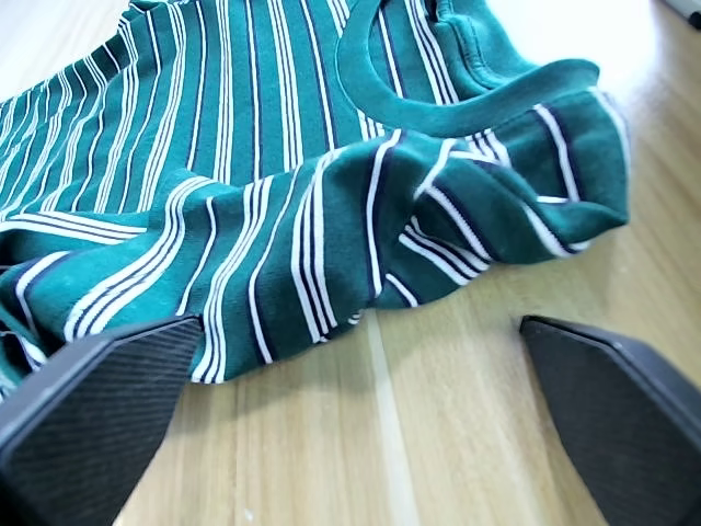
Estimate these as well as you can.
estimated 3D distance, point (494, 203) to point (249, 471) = 108mm
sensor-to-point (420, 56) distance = 141mm
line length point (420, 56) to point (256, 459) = 167mm
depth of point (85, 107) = 237mm
